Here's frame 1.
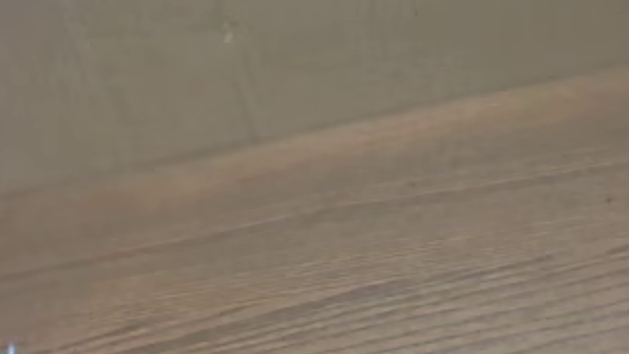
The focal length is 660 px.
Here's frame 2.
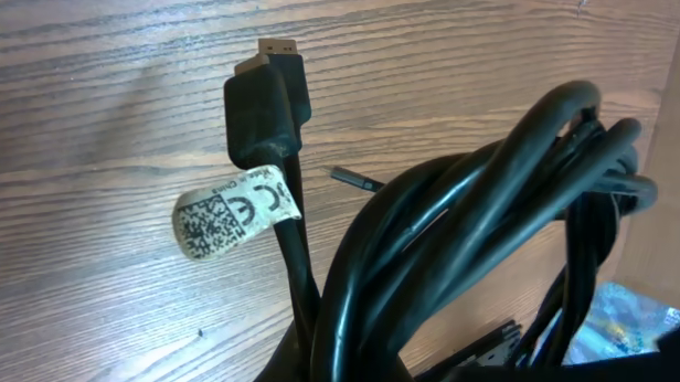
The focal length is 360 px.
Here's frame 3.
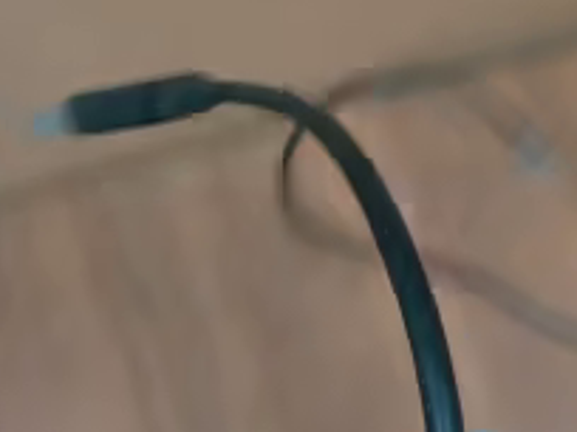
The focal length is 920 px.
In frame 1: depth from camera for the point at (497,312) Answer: Around 0.36 metres.
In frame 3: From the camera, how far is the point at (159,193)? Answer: The point at (159,193) sits about 0.57 metres away.
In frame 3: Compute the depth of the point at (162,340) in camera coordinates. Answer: The point at (162,340) sits about 0.54 metres away.
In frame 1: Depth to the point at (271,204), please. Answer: It's about 0.54 metres away.
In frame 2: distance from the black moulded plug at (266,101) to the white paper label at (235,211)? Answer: It's about 0.04 metres.
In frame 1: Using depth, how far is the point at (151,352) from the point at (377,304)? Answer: My estimate is 0.14 metres.
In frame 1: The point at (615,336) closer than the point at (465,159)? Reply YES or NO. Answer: YES
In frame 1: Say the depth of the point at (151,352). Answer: Estimated at 0.42 metres.
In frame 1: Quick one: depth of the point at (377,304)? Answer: 0.40 metres from the camera.
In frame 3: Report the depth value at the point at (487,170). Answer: Approximately 0.56 metres.
